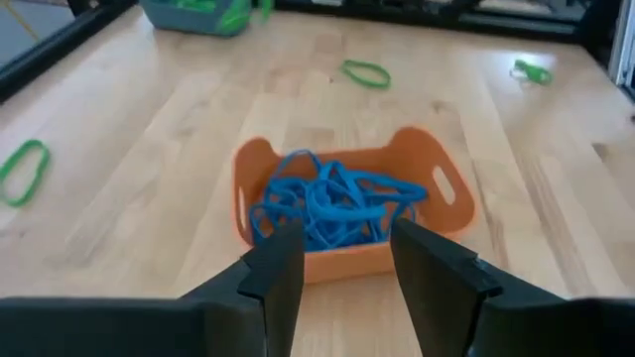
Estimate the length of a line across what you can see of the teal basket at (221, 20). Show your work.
Physical size ≈ 14.0 cm
Edge pixels: (148, 18), (249, 18)
Size in the image = 249 − 148 = 101 px
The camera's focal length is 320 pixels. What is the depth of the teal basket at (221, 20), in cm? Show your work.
Distance from the camera = focal length × physical size / size in the image = 320 × 14.0 / 101 = 44.4 cm
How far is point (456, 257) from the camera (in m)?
0.076
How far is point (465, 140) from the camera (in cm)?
34.1
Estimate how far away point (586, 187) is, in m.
0.304
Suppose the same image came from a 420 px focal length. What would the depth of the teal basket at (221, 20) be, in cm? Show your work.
Distance from the camera = focal length × physical size / size in the image = 420 × 14.0 / 101 = 58.2 cm
